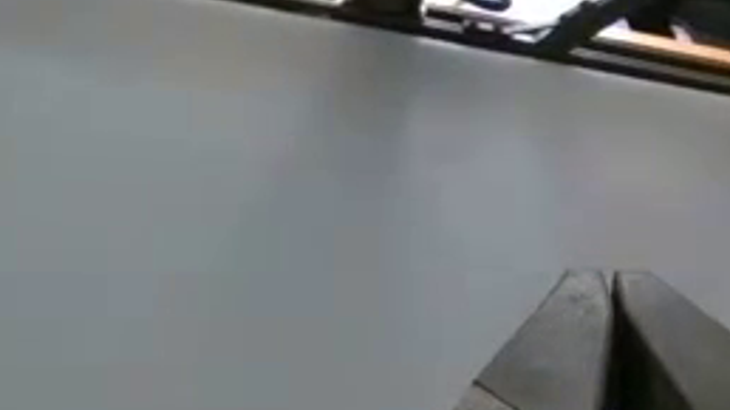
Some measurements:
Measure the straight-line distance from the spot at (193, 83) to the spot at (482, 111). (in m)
0.183 metres
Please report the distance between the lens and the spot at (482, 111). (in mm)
607 millimetres
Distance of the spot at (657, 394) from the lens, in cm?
7.8 centimetres
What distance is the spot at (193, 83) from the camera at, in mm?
582 millimetres
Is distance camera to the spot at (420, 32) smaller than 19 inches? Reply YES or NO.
NO
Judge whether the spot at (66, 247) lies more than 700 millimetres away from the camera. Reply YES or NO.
NO
